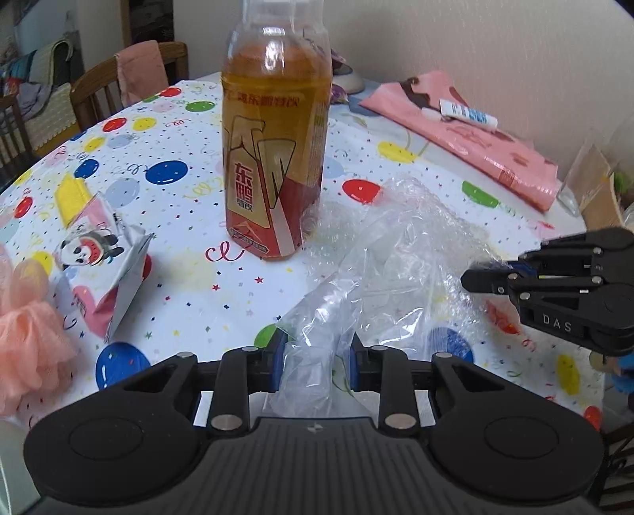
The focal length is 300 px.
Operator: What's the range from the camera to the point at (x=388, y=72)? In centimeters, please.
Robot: 54.7 centimeters.
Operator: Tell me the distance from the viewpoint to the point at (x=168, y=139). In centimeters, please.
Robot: 32.0 centimeters.
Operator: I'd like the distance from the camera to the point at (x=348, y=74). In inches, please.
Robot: 17.8 inches.
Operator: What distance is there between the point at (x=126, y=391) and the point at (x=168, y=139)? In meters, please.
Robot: 0.350 meters.
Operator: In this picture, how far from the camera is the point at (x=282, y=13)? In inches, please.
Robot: 4.1 inches.
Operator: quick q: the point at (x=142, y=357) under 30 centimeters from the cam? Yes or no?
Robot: Yes.
